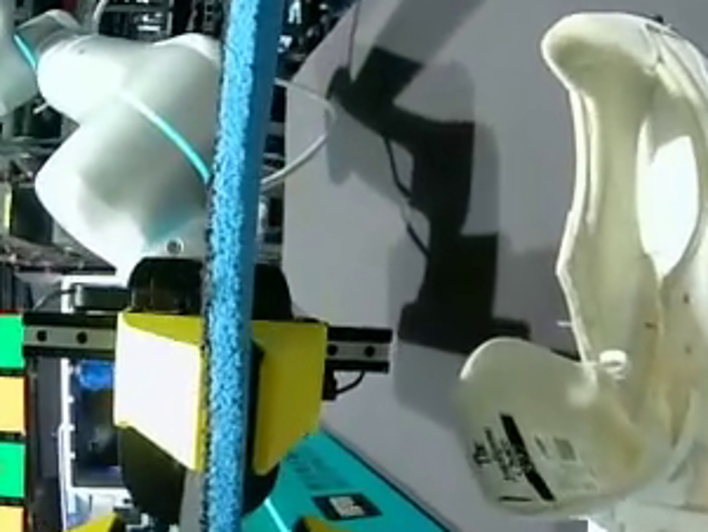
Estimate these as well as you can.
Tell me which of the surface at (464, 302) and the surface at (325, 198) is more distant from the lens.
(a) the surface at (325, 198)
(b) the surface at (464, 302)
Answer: (a) the surface at (325, 198)
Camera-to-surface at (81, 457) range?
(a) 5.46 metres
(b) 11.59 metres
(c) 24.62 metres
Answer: (a) 5.46 metres
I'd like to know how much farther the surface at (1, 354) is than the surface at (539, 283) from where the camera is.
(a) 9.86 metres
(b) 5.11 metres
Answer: (b) 5.11 metres
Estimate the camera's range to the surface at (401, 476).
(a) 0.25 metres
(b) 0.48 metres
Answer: (b) 0.48 metres
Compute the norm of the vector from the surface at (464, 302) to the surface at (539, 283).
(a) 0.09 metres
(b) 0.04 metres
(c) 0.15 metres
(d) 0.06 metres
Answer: (a) 0.09 metres
